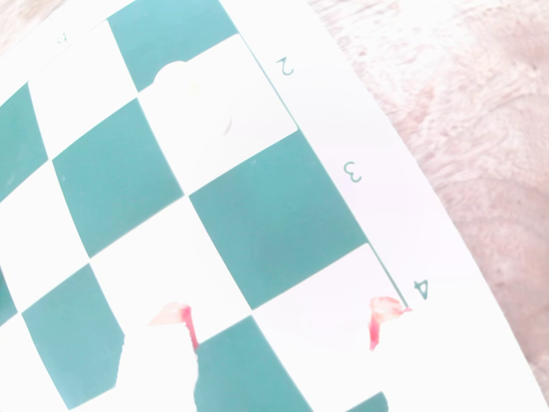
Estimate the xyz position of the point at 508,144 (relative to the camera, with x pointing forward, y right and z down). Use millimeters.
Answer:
(126, 69, -19)

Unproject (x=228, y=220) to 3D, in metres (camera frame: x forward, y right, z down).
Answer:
(0.129, -0.013, 0.004)

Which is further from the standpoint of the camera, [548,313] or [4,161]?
[4,161]

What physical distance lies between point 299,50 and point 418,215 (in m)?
0.06

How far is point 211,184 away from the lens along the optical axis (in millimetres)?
131

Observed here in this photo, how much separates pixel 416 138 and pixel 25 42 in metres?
0.15

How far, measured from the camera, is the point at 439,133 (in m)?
0.13

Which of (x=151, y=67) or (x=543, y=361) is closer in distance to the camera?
(x=543, y=361)

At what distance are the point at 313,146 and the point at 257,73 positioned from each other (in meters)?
0.03

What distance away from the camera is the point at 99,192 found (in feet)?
0.44

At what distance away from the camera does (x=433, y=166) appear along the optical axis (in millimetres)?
127

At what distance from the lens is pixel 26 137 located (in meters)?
0.14

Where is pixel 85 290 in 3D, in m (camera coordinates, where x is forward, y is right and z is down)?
(0.130, -0.059, 0.025)

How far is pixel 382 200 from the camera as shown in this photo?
126mm

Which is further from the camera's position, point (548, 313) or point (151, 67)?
point (151, 67)

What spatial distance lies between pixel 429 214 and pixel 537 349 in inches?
2.15

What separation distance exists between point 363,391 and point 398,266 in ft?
0.12

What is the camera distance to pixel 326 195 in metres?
0.13

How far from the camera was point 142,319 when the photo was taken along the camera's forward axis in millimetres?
128

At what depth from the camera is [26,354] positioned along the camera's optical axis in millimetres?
129

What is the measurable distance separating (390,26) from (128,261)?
0.11 m
